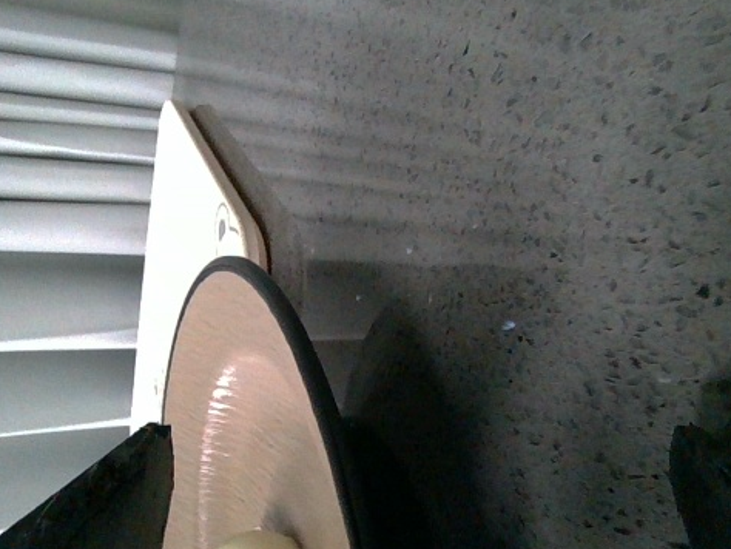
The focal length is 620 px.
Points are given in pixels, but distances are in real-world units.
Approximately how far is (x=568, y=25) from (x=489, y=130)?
0.103 ft

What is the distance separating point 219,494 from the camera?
0.268 metres

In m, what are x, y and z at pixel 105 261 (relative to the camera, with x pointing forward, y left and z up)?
(0.625, 0.266, 0.013)

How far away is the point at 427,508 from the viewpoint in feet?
0.591

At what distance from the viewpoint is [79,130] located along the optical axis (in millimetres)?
518

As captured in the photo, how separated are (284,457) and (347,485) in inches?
4.22

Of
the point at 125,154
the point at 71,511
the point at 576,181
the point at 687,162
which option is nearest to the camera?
the point at 71,511

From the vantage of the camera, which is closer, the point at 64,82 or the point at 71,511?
the point at 71,511

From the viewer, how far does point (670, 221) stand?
114mm

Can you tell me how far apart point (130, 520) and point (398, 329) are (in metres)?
0.125

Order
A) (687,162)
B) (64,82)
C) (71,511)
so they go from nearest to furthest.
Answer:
1. (71,511)
2. (687,162)
3. (64,82)

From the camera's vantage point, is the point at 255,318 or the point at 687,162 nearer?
the point at 687,162

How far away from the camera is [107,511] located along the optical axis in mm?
75

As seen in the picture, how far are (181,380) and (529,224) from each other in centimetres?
17.6

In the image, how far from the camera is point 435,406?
17.8 cm

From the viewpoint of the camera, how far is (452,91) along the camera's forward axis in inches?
6.88

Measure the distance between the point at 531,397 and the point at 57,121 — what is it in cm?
49.2

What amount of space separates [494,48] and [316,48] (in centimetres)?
11.8

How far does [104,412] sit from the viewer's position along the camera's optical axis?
67.8cm

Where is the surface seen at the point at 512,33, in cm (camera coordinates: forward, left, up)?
(15.3, -3.6, 5.9)

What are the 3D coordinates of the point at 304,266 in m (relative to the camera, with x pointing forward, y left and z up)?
(0.266, 0.026, 0.003)

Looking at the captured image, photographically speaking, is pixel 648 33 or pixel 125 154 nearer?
pixel 648 33

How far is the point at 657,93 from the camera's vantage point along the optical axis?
0.117 meters
